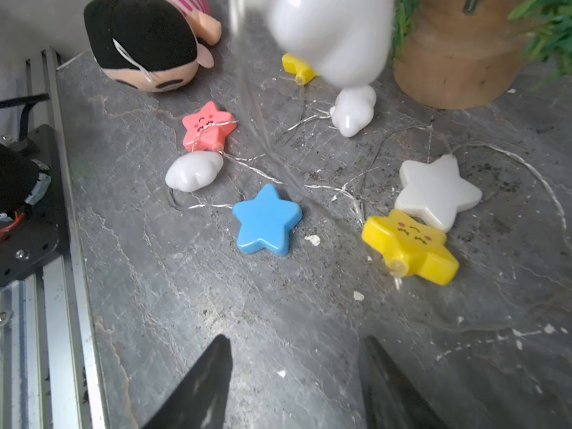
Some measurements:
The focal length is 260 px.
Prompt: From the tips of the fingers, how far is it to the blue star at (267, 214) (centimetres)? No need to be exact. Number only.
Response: 12

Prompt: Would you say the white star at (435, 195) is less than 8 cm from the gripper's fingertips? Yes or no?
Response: no

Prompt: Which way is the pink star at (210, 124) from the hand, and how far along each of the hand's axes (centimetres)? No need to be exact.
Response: left 9, up 4, forward 21

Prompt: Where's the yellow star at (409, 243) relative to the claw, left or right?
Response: right

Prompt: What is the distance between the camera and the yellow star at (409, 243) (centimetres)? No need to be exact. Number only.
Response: 16

